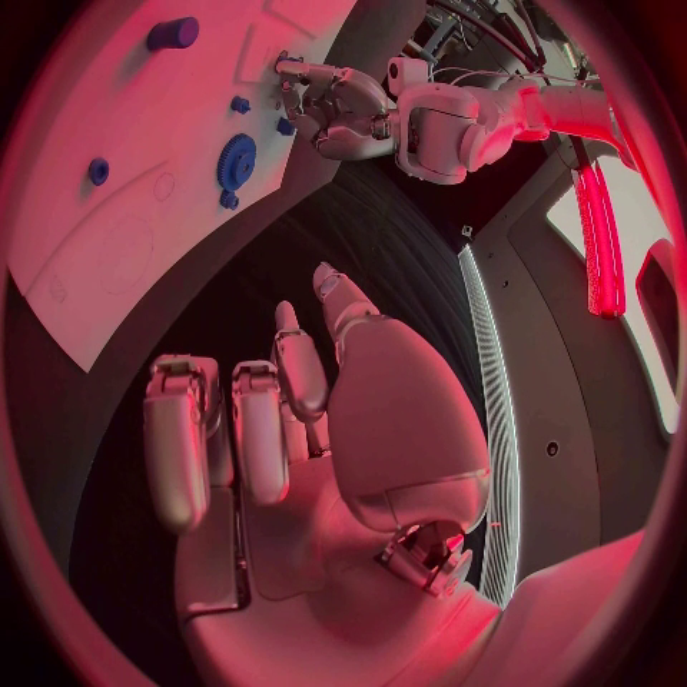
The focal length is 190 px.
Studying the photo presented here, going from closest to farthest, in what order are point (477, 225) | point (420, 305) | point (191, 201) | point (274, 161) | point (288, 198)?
point (191, 201)
point (274, 161)
point (288, 198)
point (420, 305)
point (477, 225)

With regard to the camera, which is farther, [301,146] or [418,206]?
[418,206]

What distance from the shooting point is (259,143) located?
0.651 ft

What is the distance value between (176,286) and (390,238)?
1.388 m

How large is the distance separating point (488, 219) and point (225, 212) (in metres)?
3.263

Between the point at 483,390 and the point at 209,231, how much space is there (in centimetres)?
172.7

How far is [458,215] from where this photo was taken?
7.127ft

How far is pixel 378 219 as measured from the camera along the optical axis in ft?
4.424

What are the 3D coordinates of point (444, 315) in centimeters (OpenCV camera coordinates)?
(81.3, -16.8, 134.1)

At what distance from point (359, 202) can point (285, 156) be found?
3.961ft

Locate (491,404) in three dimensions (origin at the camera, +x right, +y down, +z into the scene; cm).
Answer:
(113.3, 36.4, 113.0)

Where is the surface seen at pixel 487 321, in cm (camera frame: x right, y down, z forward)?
(139.1, -16.2, 147.8)

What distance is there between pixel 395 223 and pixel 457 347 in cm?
96.2

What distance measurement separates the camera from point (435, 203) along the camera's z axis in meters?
2.165

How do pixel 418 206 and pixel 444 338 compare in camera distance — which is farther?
pixel 418 206

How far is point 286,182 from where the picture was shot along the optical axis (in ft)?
1.173

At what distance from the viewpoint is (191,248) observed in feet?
0.637

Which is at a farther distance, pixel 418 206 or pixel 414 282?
pixel 418 206

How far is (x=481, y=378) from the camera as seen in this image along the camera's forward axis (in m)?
1.318

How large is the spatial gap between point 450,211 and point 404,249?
5.178 feet

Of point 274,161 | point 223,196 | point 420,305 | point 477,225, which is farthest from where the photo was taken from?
point 477,225

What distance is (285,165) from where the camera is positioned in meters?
0.302

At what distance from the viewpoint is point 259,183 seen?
0.870ft
